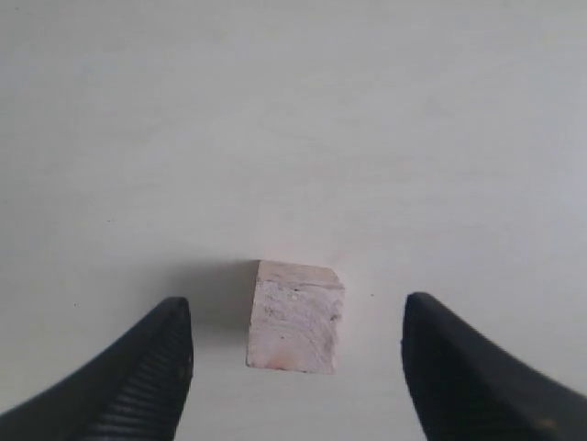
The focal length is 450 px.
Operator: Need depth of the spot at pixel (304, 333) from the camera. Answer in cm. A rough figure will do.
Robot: 20 centimeters
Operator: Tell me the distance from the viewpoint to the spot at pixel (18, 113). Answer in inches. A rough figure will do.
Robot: 9 inches
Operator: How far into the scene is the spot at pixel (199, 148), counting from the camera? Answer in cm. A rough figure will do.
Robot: 23 centimeters
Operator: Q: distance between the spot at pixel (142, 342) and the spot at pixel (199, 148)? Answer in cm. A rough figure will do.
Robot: 15 centimeters
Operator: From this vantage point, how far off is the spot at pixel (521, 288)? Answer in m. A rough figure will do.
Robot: 0.24 meters
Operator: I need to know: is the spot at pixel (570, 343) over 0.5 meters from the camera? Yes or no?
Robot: no
